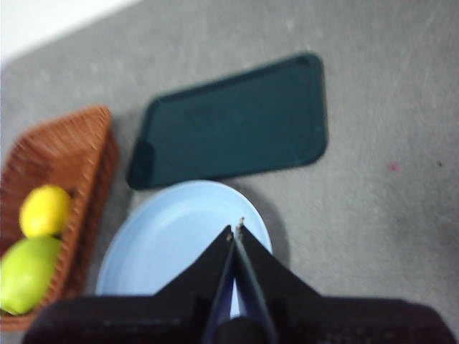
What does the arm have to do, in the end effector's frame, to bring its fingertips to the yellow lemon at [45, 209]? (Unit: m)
The fingertips will meet the yellow lemon at [45, 209] after a gripper-frame move of 0.237 metres to the left, 0.119 metres down and 0.256 metres forward.
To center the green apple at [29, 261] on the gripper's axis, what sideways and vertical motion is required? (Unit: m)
The sideways and vertical offset from the gripper's axis to the green apple at [29, 261] is 0.217 metres to the left and 0.141 metres down.
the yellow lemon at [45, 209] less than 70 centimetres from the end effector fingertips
yes
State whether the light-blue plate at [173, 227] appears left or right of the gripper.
Left, judging by the image.
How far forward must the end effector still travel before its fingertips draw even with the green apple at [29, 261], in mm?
About 181 millimetres.
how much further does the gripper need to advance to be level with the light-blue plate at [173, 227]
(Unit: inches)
8.7 inches forward.
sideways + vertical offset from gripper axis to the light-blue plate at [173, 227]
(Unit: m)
The gripper should go 0.072 metres to the left and 0.125 metres down.
